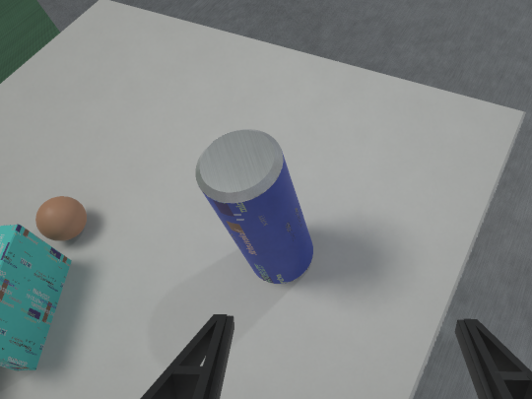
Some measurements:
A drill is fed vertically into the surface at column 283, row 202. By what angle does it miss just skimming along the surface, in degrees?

0

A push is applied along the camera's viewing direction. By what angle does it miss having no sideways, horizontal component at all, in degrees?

34

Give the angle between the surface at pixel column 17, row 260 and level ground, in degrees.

90

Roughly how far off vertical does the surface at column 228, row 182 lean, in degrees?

90

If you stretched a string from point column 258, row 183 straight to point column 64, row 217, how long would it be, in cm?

23

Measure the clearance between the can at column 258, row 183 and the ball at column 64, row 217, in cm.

16

